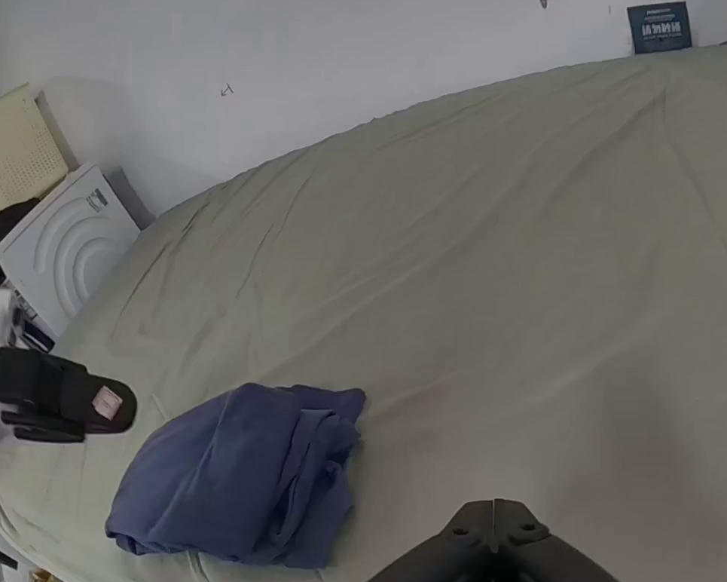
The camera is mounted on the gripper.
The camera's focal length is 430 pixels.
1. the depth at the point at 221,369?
~50.3cm.
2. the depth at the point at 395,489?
~28.3cm.
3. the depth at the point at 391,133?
~93.1cm.
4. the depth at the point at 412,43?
~107.8cm.
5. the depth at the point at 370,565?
~24.8cm.
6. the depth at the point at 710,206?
~31.9cm.
